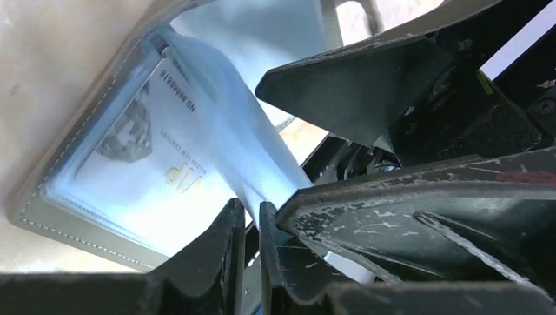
point x=190, y=108 depth from viewpoint (centimeters) = 16
point x=63, y=217 compared to point x=433, y=127, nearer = point x=63, y=217
depth of point x=483, y=74 (centimeters) = 16
point x=295, y=197 distance from lens (centimeters) = 10
point x=463, y=169 distance from viewpoint (centimeters) = 10
distance from camera to point x=491, y=135 (centimeters) = 15
point x=433, y=127 → point x=483, y=74 length (centimeters) = 3
point x=295, y=197 to point x=491, y=135 straight line (centimeters) = 9
